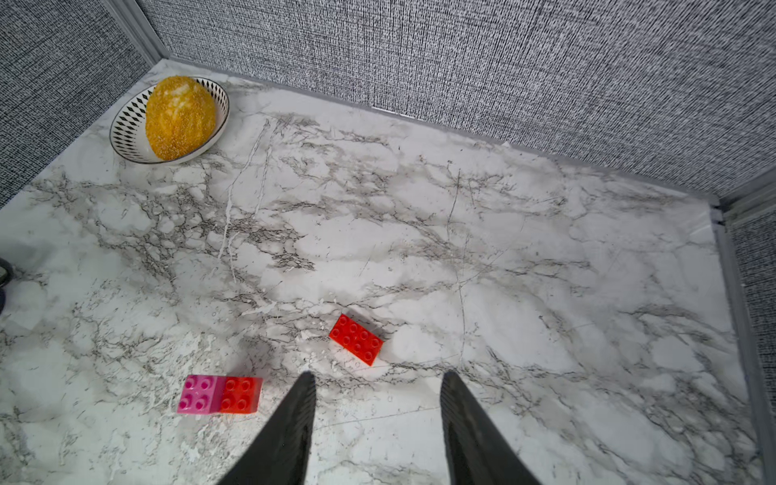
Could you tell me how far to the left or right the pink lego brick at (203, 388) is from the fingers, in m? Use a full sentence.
The left-right offset of the pink lego brick at (203, 388) with respect to the end effector is 0.175 m to the left.
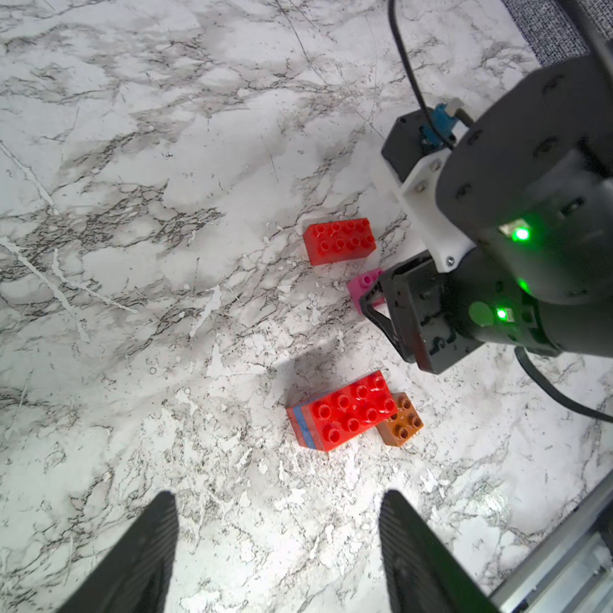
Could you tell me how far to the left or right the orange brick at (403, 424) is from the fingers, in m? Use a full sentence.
The left-right offset of the orange brick at (403, 424) with respect to the end effector is 0.108 m to the right.
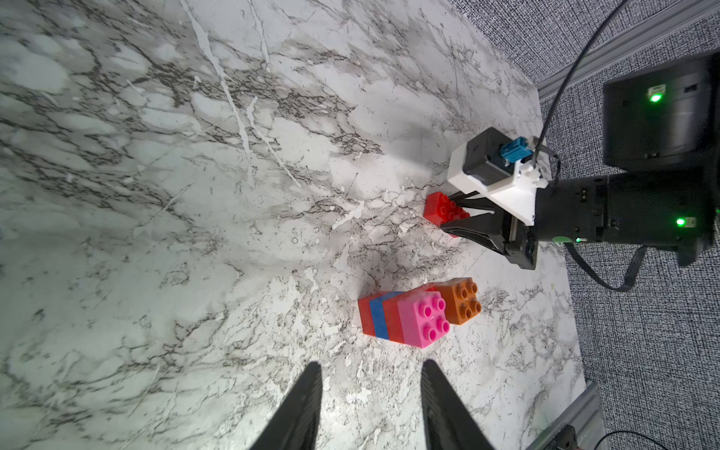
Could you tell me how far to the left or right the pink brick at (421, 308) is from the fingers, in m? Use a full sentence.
The left-right offset of the pink brick at (421, 308) with respect to the end effector is 0.038 m to the right.
